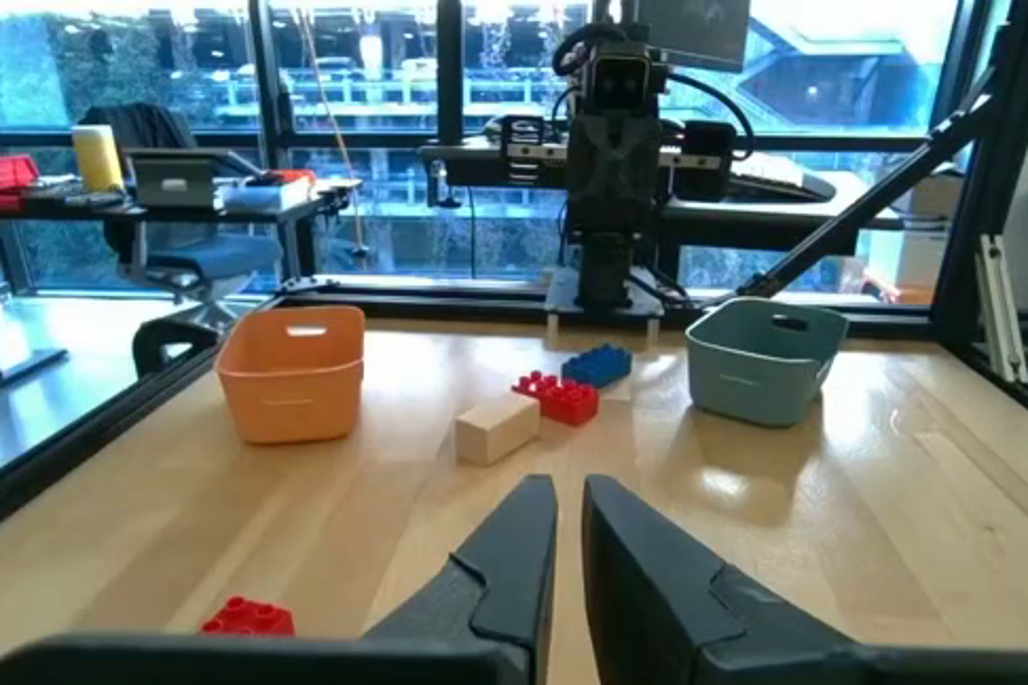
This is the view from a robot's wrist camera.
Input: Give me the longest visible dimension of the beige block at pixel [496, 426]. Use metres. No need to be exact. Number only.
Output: 0.07
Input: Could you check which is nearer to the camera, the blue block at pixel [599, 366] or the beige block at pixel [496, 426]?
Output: beige block
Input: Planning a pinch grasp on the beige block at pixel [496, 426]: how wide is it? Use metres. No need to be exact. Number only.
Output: 0.04
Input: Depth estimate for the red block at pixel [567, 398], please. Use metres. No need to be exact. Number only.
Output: 0.54
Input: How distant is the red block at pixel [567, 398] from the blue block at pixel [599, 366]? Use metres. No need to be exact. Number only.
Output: 0.08
